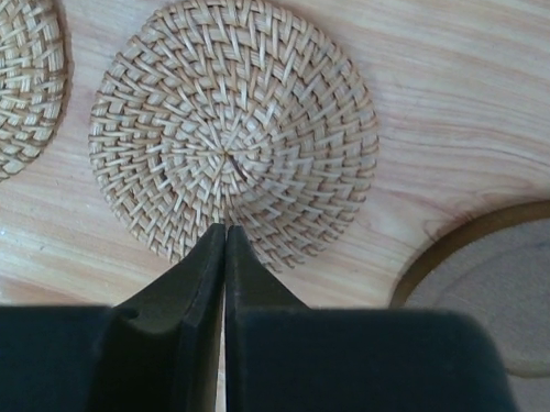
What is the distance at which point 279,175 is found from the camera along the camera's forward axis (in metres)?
0.15

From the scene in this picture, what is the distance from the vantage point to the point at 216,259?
109 mm

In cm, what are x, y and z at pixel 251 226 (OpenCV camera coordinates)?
(-0.9, 0.7, 15.5)

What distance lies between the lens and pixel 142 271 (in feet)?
0.57

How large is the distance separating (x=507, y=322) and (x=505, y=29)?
0.10m

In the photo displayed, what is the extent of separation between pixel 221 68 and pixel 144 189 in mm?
52

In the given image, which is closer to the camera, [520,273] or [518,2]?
[518,2]

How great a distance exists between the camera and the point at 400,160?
14.7cm

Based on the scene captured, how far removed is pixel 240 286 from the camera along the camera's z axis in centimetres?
9.1

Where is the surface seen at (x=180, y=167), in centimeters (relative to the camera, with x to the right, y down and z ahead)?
(-3.3, -1.3, 14.6)

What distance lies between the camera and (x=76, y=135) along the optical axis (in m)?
0.15

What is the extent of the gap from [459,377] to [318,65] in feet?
0.36

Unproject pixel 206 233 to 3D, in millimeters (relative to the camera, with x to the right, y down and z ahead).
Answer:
(-22, 8, 133)

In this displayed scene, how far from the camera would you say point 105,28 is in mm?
131

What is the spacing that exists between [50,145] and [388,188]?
0.404 ft

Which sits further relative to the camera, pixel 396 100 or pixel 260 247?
pixel 260 247

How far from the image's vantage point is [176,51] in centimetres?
12.9

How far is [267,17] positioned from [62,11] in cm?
6.7

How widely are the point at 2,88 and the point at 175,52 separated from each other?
2.47 inches

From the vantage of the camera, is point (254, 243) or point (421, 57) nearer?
point (421, 57)

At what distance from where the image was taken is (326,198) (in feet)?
0.49
